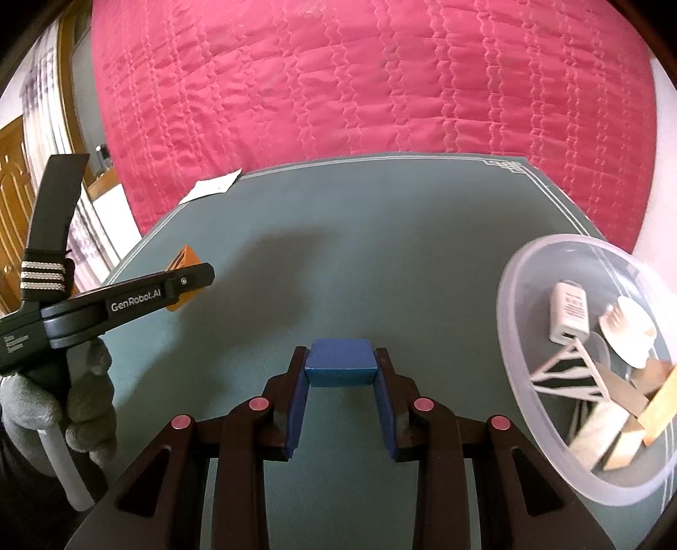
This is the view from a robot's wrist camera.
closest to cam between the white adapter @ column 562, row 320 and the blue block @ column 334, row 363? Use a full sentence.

Of the two, the white adapter @ column 562, row 320 and the blue block @ column 334, row 363, the one nearest the camera is the blue block.

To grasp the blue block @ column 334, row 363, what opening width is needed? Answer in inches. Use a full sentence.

The width across the blue block @ column 334, row 363 works out to 1.1 inches.

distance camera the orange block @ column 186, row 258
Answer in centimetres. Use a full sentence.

Looking through the camera, the orange block @ column 186, row 258 is about 18.7 centimetres away.

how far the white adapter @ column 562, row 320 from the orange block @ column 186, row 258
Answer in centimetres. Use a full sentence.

The orange block @ column 186, row 258 lies at a distance from the white adapter @ column 562, row 320 of about 28.4 centimetres.

